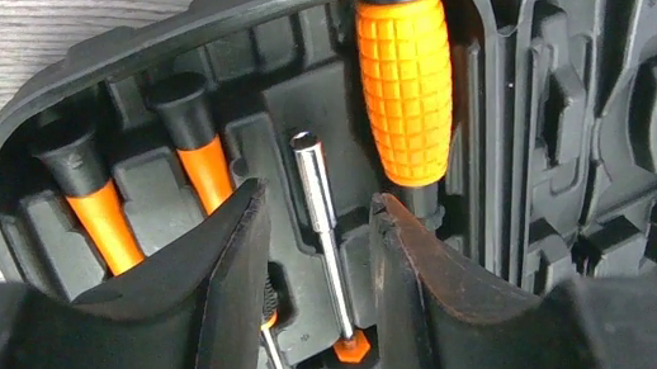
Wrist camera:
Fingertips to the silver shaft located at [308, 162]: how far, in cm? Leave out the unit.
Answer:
1.2
